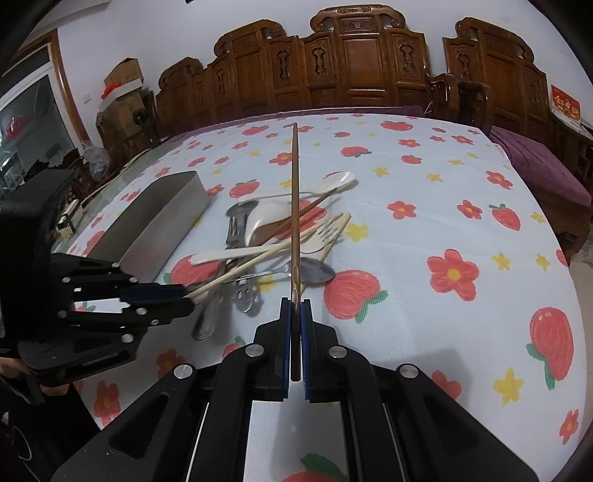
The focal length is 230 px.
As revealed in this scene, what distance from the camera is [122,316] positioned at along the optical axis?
115mm

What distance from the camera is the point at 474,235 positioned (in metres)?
0.191

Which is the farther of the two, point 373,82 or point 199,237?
point 373,82

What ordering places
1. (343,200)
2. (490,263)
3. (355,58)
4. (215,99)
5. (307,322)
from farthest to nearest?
(215,99) > (355,58) > (343,200) > (490,263) > (307,322)

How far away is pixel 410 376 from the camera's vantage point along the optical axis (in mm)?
62

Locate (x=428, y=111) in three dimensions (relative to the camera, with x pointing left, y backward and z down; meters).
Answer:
(-0.609, -0.772, -0.633)

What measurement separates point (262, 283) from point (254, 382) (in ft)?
0.468

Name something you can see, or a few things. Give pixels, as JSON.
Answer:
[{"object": "dark brown chopstick", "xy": [295, 207]}]

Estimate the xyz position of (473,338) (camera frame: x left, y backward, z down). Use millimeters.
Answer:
(-138, -127, 69)

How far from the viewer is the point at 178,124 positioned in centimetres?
152.3

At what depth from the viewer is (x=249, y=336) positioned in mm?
174

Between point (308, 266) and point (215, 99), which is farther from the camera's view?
point (215, 99)

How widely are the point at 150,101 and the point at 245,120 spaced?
4.203 feet

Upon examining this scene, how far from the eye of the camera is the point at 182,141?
77.5 centimetres

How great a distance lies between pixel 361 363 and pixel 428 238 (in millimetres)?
180

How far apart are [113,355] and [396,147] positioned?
18.22 inches

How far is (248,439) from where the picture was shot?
0.376 feet

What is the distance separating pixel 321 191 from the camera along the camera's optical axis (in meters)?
0.283
